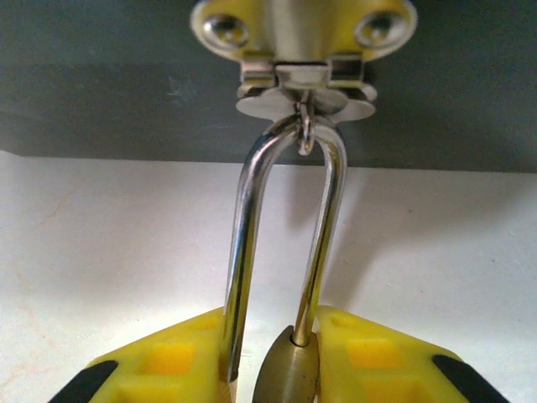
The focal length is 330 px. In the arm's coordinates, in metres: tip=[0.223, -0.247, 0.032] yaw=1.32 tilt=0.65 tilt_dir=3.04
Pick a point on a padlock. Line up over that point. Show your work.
Padlock: pixel (289, 374)
Spot straight below the gripper: (279, 313)
Error right in the image: about 0.005 m
Error up in the image: about -0.009 m
Image right, in the arm's axes = (cos(yaw), sin(yaw)) = (cos(1.32), sin(1.32)) = (0.248, 0.969)
Image up, in the arm's axes = (-sin(yaw), cos(yaw)) = (-0.969, 0.248)
Move = error right * image right + error up * image up = 0.005 * (0.248, 0.969) + (-0.009) * (-0.969, 0.248) = (0.010, 0.003) m
Goal = tip + move = (0.223, -0.247) + (0.010, 0.003) = (0.233, -0.244) m
Distance to move = sqrt(0.010^2 + 0.003^2) = 0.010 m
Already lined up (within 0.02 m)? 0.010 < 0.02, so yes
